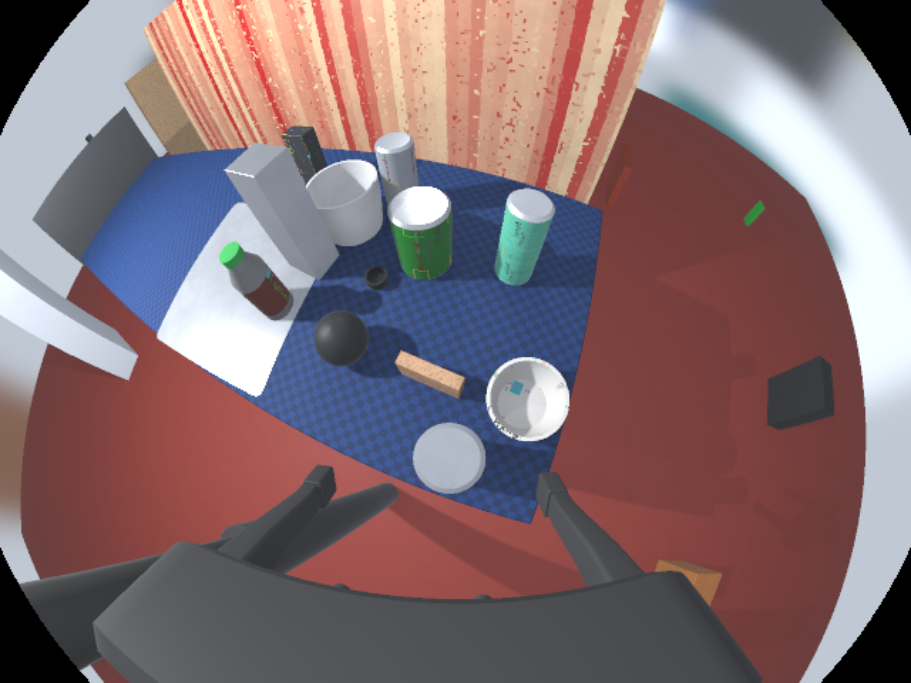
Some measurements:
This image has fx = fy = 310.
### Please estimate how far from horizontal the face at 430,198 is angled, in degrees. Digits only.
0

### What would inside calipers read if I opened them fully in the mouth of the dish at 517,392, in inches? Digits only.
3.3

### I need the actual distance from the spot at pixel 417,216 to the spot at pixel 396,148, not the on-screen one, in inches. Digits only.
4.5

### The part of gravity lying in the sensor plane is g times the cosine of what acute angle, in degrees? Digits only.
69

